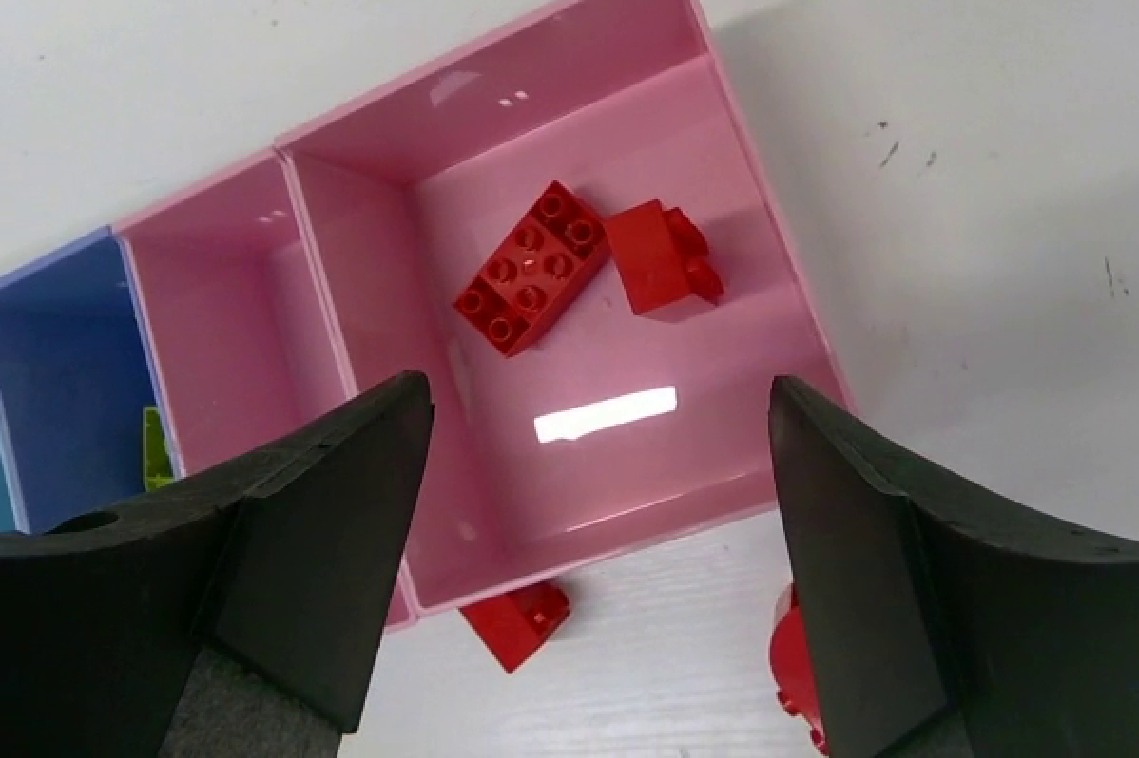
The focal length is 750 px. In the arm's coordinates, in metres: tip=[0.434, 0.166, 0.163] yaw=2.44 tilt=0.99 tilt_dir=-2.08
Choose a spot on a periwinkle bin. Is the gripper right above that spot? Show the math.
Periwinkle bin: at (73, 367)
Going straight down, the gripper lands at: (714, 381)
Gap right in the image ≈ -0.264 m
Gap up in the image ≈ 0.004 m
Image right, in the arm's axes = (cos(yaw), sin(yaw)) = (cos(2.44), sin(2.44)) = (-0.764, 0.645)
Image up, in the arm's axes = (-sin(yaw), cos(yaw)) = (-0.645, -0.764)
Move = gap right · image right + gap up · image up = -0.264 · (-0.764, 0.645) + 0.004 · (-0.645, -0.764) = (0.199, -0.173) m
Goal = tip + move = (0.434, 0.166) + (0.199, -0.173) = (0.633, -0.007) m
Distance to move = √(0.199² + (-0.173)²) = 0.264 m
Lined up (within 0.02 m)? 0.264 ≥ 0.02, so no
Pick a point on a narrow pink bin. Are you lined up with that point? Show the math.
Narrow pink bin: at (217, 259)
Going straight down, the gripper lands at: (714, 381)
Gap right in the image ≈ -0.200 m
Gap up in the image ≈ 0.049 m
Image right, in the arm's axes = (cos(yaw), sin(yaw)) = (cos(2.44), sin(2.44)) = (-0.764, 0.645)
Image up, in the arm's axes = (-sin(yaw), cos(yaw)) = (-0.645, -0.764)
Move = gap right · image right + gap up · image up = -0.200 · (-0.764, 0.645) + 0.049 · (-0.645, -0.764) = (0.121, -0.166) m
Goal = tip + move = (0.434, 0.166) + (0.121, -0.166) = (0.555, 0.000) m
Distance to move = √(0.121² + (-0.166)²) = 0.205 m
Lined up (within 0.02 m)? 0.205 ≥ 0.02, so no
